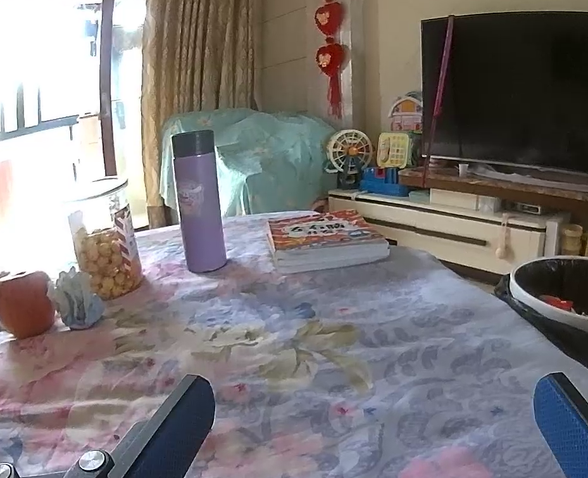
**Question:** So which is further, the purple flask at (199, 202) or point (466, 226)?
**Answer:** point (466, 226)

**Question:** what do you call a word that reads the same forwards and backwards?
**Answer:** a palindrome

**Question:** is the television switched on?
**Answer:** no, its screen is dark.

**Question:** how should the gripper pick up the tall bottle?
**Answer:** grip it around the middle and keep it upright

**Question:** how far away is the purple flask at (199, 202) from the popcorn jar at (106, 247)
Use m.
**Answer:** about 0.14 m

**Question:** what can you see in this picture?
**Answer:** there's a table with a flowery cloth, a purple bottle, a jar of snacks, some books, a reddish round thing and a crumpled bluish thing, with a tv, a curtain and a bin beyond.

